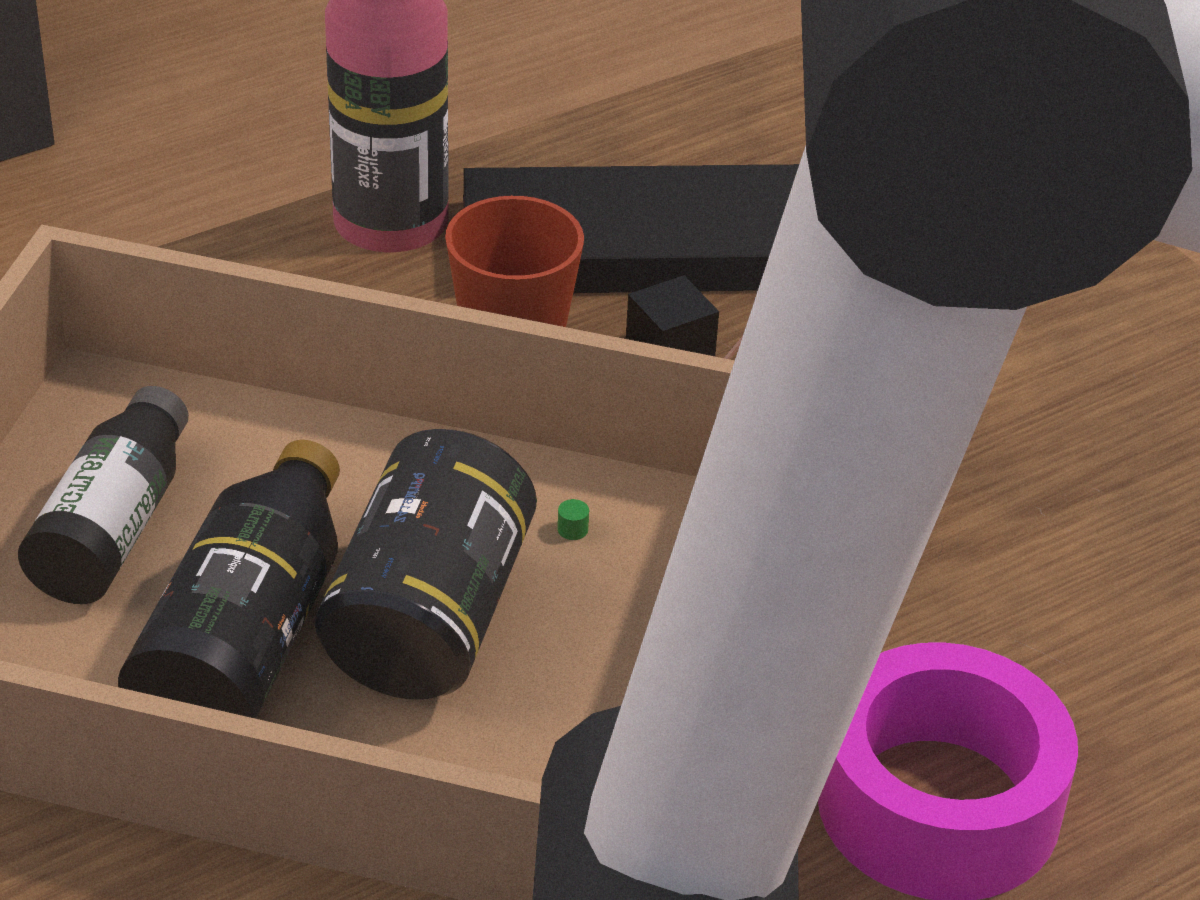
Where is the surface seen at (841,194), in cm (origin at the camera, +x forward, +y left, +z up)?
(61.2, -5.9, 6.3)

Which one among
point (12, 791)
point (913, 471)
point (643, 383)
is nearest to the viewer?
point (913, 471)

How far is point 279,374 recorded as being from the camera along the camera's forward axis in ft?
4.28

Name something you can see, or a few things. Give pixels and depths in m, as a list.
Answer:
- block [673,317]: 1.319 m
- bottle [105,499]: 1.183 m

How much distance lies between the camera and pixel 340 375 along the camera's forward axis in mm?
1294

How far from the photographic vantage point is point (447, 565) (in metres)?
1.12

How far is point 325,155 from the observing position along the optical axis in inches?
101.19

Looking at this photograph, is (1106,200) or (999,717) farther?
(999,717)

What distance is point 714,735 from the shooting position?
771mm

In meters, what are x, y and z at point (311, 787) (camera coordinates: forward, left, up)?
(1.049, 0.121, -0.142)

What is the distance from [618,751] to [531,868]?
0.25 m

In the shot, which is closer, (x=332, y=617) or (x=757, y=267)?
(x=332, y=617)

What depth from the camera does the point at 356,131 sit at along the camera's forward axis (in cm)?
136.0

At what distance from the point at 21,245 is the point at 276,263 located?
111.2 cm

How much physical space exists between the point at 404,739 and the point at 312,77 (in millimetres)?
1645

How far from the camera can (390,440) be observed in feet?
4.22

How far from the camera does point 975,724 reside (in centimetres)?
113.6

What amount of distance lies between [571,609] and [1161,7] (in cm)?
63.4
